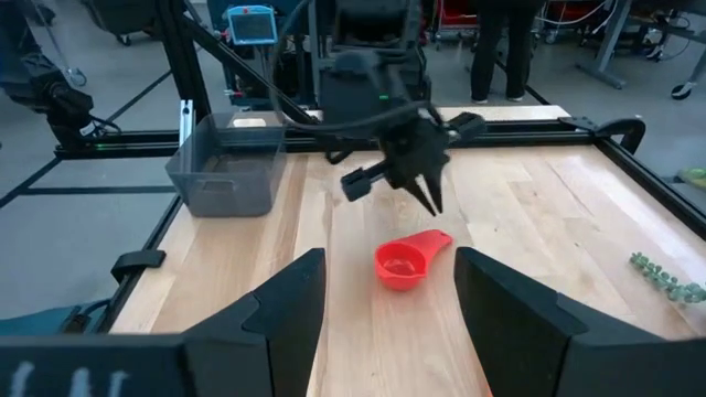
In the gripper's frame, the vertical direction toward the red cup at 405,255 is down.
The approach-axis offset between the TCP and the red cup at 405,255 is 26.4 cm.
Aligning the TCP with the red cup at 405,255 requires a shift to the right.
